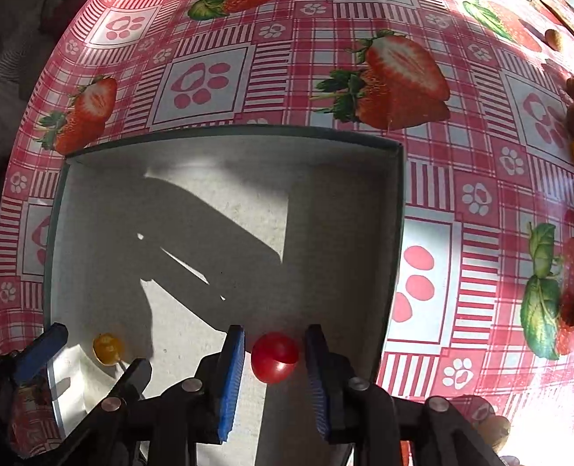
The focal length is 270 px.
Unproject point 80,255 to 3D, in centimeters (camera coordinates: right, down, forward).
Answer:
(-15.9, 1.2, 16.5)

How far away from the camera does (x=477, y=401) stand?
4.11 inches

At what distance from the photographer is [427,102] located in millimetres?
135

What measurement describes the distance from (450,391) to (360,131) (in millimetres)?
152

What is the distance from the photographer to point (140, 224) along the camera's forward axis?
156 mm

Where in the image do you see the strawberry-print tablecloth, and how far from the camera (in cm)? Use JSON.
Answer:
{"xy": [209, 84], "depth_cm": 16.7}

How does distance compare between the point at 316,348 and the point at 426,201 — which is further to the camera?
the point at 426,201

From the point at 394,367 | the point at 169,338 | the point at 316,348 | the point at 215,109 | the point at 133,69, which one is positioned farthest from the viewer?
the point at 133,69

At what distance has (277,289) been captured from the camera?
0.133m

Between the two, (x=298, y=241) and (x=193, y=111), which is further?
(x=193, y=111)

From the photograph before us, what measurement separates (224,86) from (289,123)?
5.9 centimetres

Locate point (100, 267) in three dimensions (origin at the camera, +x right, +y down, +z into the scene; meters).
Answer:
(-0.133, 0.021, 0.160)

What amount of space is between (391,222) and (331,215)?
37mm

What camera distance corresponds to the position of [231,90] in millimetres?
162

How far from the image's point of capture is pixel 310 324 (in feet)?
0.412

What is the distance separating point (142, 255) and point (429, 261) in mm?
166

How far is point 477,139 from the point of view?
0.126 meters

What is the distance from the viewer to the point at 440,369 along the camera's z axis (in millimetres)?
114
